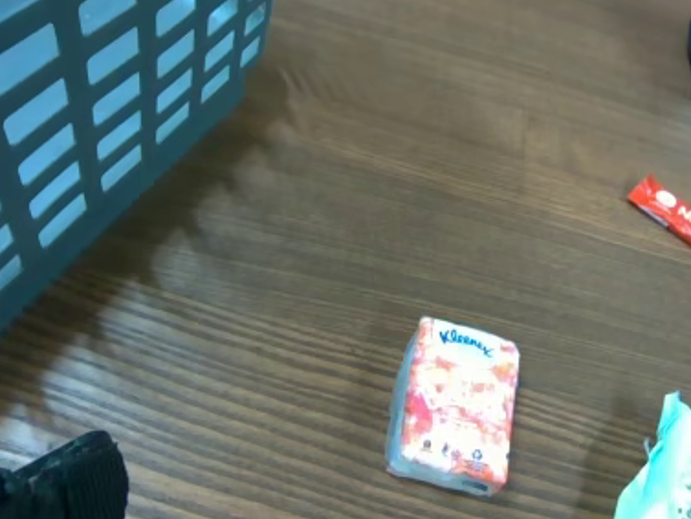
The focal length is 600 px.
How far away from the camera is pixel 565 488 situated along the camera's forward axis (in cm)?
28.4

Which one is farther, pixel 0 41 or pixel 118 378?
pixel 118 378

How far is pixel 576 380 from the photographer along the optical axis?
1.039 feet

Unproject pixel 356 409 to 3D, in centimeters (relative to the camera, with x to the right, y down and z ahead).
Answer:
(0.6, 7.3, 29.3)

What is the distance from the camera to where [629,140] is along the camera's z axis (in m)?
0.434

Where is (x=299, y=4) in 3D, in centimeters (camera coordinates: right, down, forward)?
(-3.3, -19.1, 45.4)

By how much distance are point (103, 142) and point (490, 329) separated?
0.211 meters

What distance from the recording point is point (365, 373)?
304 millimetres

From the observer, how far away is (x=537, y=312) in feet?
1.108

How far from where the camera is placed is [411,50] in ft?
1.464

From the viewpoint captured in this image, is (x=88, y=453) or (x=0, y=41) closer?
(x=88, y=453)

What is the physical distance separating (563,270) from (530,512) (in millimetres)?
148

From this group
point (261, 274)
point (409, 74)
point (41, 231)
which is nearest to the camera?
point (41, 231)

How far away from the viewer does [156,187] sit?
1.131 ft

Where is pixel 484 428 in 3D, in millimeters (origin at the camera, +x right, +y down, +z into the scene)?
(64, 77, 265)

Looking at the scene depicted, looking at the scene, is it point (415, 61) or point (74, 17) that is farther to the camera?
point (415, 61)

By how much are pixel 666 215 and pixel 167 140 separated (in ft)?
1.050

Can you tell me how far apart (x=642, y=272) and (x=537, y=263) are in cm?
7.5

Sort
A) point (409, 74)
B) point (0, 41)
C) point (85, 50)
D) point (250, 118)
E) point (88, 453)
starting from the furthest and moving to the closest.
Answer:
point (409, 74), point (250, 118), point (85, 50), point (0, 41), point (88, 453)

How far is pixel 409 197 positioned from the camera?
0.370m

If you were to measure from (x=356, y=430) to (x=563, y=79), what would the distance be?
13.06 inches

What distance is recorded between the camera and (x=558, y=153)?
413 mm
